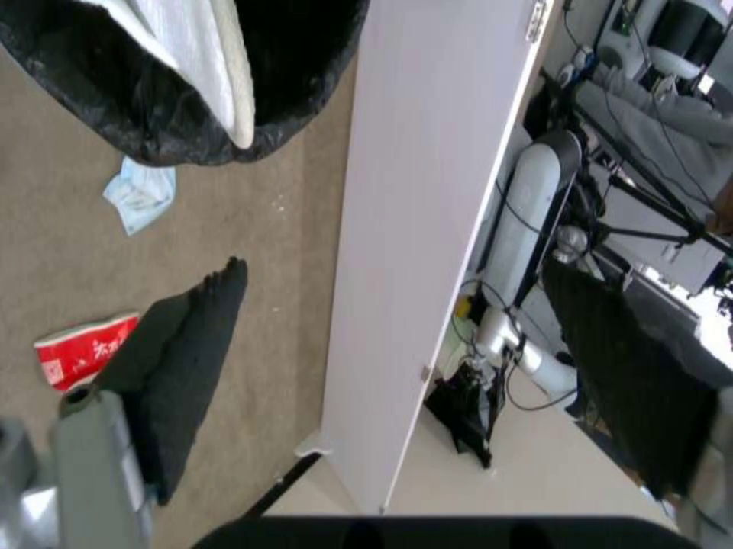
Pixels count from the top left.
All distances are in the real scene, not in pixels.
- the point at <483, 58> to the point at <694, 157> straight line: 5.7 feet.
- the point at <416, 467> camera distance: 6.0 feet.
- camera range to the point at <61, 258>: 2.1 feet.
- the point at <416, 467> to the point at <289, 200> straight line: 4.2 feet.
- the point at <289, 200> or the point at <483, 58> farther away: The point at <289, 200>.
- Euclidean distance the point at <61, 258> to the point at <704, 281>: 9.9 feet.
- the point at <537, 368> depth: 4.2 feet.
- lens-to-point at <704, 281> distance: 7.3 feet.
